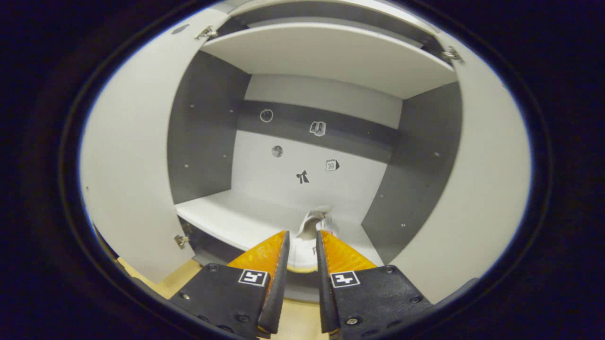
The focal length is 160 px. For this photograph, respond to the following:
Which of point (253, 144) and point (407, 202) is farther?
point (253, 144)

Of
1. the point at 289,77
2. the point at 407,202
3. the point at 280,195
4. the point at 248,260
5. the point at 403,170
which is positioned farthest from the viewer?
the point at 280,195

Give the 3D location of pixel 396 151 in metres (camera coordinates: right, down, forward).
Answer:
(0.249, -0.068, 0.345)

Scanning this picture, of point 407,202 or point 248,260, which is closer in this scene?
point 248,260

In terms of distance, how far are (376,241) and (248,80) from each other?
2.119ft

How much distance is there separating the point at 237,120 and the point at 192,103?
209mm

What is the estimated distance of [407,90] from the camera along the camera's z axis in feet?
0.857

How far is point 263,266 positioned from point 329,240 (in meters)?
0.066

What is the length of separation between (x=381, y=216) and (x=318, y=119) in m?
0.341

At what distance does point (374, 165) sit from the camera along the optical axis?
0.406m

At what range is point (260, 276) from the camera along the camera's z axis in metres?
0.061

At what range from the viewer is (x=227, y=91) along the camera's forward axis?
0.323m

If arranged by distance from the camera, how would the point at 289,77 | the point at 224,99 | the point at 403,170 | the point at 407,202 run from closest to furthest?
the point at 407,202, the point at 403,170, the point at 224,99, the point at 289,77

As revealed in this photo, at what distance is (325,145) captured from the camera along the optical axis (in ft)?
1.378

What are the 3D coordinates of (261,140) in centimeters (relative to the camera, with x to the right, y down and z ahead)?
(-13.1, -11.8, 45.2)

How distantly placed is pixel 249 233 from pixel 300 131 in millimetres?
331

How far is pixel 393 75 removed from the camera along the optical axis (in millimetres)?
220

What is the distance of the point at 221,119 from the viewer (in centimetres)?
35.7

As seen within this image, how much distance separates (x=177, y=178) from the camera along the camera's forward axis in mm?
252

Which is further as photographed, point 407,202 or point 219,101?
point 219,101

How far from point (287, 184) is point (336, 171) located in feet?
0.530

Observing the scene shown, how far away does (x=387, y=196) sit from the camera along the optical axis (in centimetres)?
33.8

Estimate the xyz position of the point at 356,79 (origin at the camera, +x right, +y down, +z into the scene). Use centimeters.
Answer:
(14.3, -28.7, 31.4)
